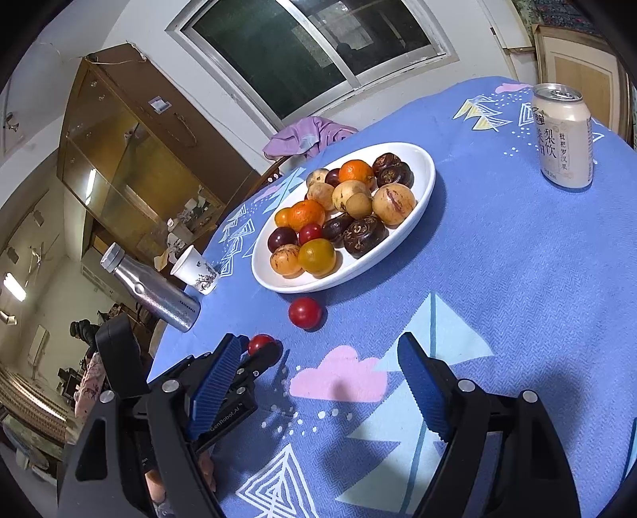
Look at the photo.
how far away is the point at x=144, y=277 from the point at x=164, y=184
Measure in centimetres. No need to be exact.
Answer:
115cm
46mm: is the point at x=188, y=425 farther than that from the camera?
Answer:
yes
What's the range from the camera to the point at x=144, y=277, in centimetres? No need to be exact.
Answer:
36cm
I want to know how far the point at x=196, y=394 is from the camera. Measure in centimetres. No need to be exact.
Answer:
7cm
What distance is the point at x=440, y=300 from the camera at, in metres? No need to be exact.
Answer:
0.17m
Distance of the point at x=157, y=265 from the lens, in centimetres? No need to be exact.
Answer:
158cm
